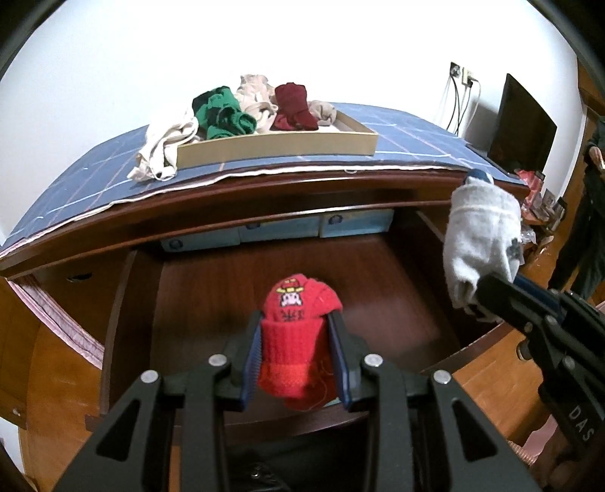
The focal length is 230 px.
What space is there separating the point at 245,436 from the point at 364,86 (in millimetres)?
954

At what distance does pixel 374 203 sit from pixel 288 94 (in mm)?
220

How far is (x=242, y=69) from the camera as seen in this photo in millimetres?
532

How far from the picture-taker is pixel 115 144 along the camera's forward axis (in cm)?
44.1

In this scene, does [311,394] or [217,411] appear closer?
[217,411]

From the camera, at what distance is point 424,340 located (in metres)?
0.264

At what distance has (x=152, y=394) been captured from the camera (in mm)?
53

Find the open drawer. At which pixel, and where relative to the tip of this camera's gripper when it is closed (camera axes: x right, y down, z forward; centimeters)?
(378, 280), offset (12.5, -0.2, 20.8)

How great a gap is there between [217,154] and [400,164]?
22.6 centimetres

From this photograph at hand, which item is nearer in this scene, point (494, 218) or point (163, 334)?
point (494, 218)

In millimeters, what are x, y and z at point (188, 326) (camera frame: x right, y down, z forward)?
(-141, 87, 272)

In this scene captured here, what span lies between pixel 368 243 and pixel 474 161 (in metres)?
0.292

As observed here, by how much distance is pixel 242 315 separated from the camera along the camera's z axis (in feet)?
0.953

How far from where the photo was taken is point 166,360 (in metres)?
0.234

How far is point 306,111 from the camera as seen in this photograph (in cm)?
31.9

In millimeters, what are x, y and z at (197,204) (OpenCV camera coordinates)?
(-100, -55, 216)

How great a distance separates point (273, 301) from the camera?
0.113 m
